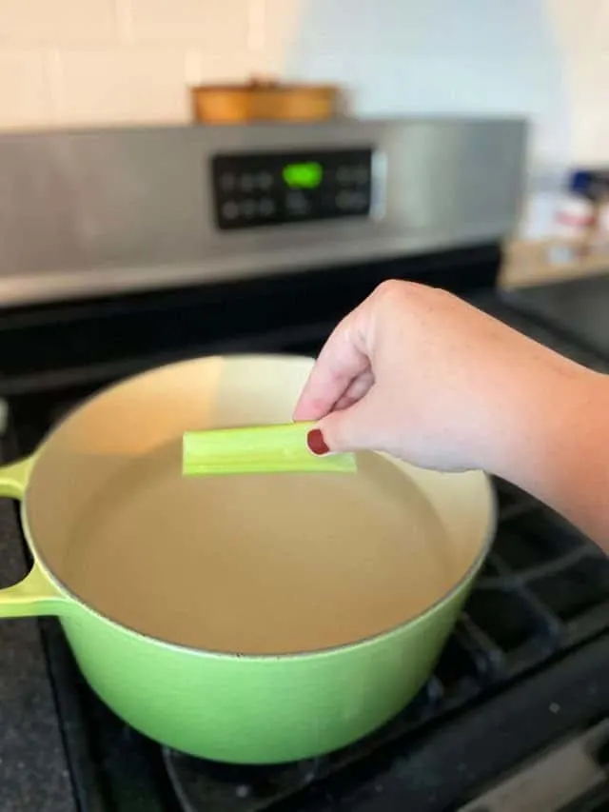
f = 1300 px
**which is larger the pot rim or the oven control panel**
the pot rim

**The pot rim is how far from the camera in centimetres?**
roughly 86.0 cm

